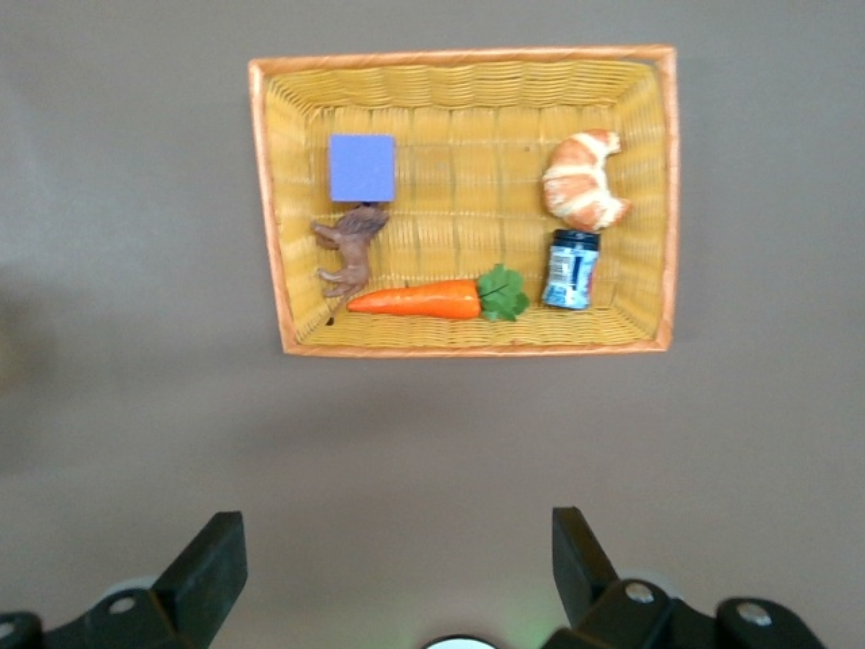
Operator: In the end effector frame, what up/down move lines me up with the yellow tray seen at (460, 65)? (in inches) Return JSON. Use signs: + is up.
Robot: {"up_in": 10.2}
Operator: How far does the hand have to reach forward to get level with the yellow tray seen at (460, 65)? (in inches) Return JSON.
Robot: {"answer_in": 13.5}
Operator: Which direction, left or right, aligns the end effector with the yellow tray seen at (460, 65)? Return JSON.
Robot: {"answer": "right"}
